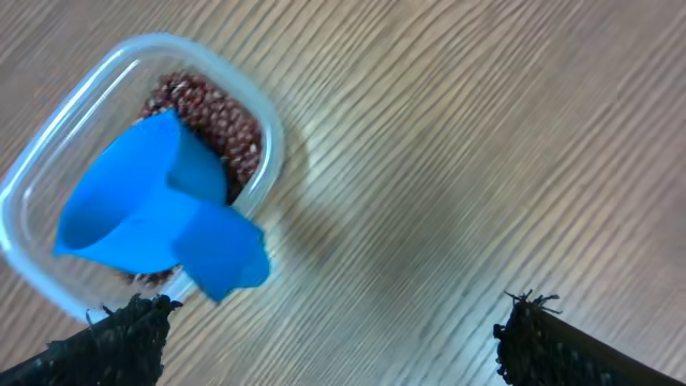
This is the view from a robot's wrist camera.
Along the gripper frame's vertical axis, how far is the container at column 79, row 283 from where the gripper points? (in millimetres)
It's 60 mm down.

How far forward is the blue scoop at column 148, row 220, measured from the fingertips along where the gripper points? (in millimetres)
60 mm.

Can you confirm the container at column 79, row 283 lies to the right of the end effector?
No

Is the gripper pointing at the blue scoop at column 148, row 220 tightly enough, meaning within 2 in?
No

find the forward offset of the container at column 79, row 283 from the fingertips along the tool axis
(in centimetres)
The container at column 79, row 283 is 8.6 cm ahead.

